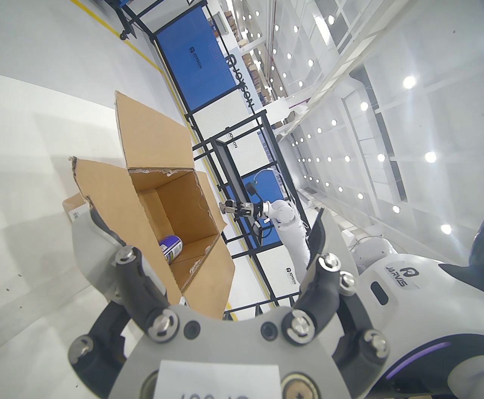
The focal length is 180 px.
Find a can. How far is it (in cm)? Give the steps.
Pixel: (172, 245)
Edge pixels: (166, 236), (176, 256)
Size in pixels = sqrt((176 - 166)^2 + (256 - 236)^2) = 22 px
True size ≈ 6.1 cm
Distance from the camera = focal length * true size / size in pixels = 180 * 6.1 / 22 = 49.9 cm
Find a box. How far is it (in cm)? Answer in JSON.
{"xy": [153, 198], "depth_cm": 58.2}
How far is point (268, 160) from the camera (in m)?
3.168
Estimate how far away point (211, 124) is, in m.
3.174
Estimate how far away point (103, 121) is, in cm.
49.3
